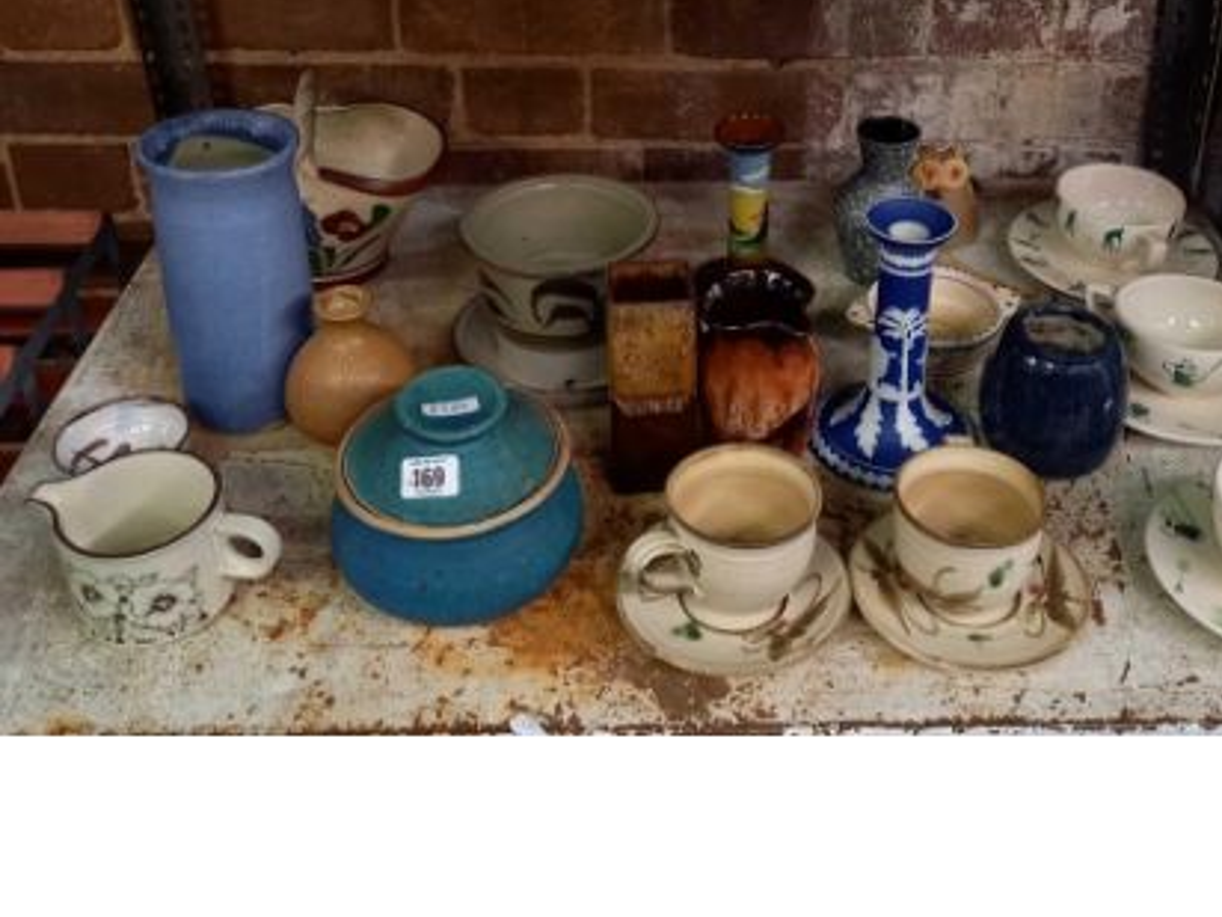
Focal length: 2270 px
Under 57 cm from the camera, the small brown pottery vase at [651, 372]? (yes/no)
No.

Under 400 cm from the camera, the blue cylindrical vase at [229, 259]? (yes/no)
Yes.

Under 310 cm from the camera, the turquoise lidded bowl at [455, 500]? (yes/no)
Yes.

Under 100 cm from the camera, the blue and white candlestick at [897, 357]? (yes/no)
No.

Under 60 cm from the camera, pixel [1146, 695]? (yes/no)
No.

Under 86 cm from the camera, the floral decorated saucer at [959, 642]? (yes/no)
No.

